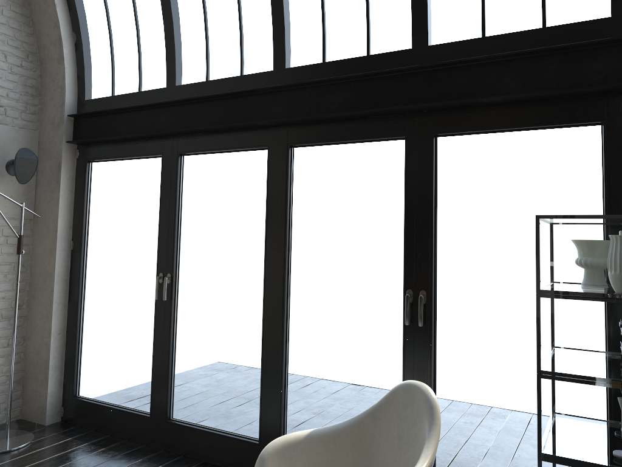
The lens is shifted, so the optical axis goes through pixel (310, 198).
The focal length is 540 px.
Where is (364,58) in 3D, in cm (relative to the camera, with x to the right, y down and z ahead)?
(34, -90, 346)

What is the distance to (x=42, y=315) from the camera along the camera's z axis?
4.61m

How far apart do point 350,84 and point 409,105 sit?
47 cm

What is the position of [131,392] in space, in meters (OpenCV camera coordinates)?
(-1.84, 1.99, 5.51)

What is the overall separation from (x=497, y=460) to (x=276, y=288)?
213 cm

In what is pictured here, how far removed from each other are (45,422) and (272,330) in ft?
7.69

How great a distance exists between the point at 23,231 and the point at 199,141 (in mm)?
1911

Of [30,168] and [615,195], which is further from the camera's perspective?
[30,168]

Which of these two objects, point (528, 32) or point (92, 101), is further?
point (92, 101)

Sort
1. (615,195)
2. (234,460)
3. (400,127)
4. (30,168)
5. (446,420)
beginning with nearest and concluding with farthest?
(615,195), (400,127), (234,460), (30,168), (446,420)

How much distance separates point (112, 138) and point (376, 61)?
2.35m

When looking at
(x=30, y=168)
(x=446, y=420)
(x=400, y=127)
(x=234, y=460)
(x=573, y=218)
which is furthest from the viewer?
(x=446, y=420)

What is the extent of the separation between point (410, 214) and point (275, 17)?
1697mm

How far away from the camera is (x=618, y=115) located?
9.00ft

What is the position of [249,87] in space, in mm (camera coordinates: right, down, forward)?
(-441, -798, 3882)

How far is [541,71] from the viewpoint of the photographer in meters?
2.90

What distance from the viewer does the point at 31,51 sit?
15.7 feet

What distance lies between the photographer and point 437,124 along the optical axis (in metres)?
3.20

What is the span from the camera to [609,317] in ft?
8.84

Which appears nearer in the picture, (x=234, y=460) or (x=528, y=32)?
(x=528, y=32)

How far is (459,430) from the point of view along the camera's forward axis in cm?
461

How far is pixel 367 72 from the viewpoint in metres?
3.34

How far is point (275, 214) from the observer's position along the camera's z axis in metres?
3.70
